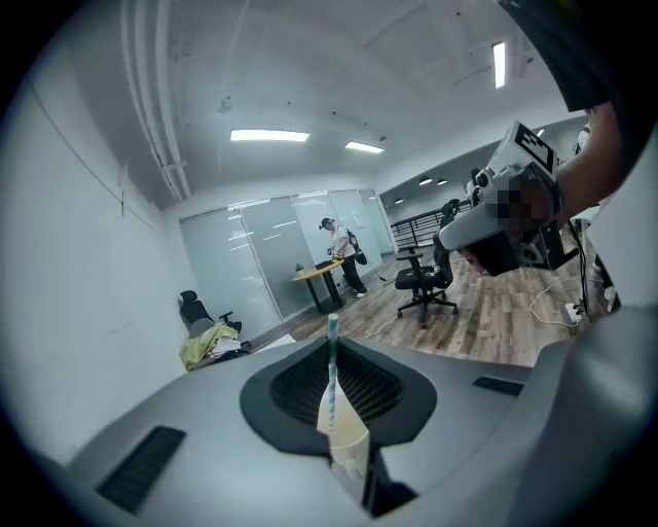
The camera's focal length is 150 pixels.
| estimated depth of the spot at [366, 189] | 4.49 m. |
| Distance (the spot at [366, 189], the spot at [248, 266]) | 3.98 m. |
| 3D dist the spot at [245, 312] to the spot at [304, 328] | 1.07 m. |
